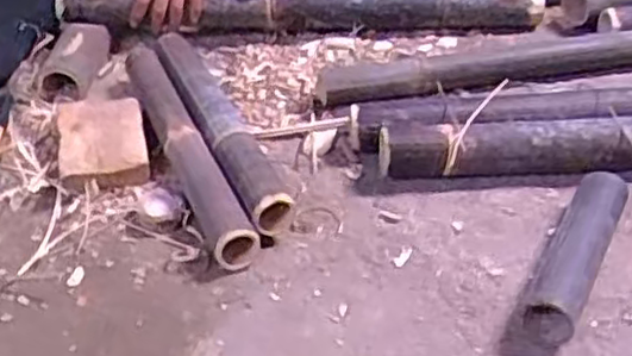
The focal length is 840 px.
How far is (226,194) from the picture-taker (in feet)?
3.444

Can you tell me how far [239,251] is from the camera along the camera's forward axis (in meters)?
0.982

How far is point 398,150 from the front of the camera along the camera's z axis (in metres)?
1.091

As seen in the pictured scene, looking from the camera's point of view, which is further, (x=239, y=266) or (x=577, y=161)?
(x=577, y=161)

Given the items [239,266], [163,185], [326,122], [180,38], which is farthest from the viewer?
[180,38]

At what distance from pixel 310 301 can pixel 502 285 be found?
0.220 m

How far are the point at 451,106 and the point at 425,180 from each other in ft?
0.424

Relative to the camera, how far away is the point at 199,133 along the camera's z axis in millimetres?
1121

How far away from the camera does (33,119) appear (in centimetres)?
120.4

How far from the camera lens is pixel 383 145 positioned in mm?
1092

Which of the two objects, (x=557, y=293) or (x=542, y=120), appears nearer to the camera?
(x=557, y=293)

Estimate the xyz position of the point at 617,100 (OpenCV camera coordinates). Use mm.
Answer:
(415, -107, 1162)

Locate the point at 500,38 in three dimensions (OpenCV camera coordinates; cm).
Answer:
(30.8, -23.3, 140.5)

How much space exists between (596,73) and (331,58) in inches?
16.68

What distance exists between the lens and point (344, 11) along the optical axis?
1453mm

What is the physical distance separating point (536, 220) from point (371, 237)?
0.691 feet

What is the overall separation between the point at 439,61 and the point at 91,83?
54.5 cm

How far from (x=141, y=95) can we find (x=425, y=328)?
56.6cm

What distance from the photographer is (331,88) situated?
1.268m

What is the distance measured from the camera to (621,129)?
1.115 meters

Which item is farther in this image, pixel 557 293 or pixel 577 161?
pixel 577 161

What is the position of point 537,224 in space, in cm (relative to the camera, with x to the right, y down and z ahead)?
(27.8, 5.8, 105.9)

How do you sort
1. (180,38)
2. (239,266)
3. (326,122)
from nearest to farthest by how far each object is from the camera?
(239,266) → (326,122) → (180,38)
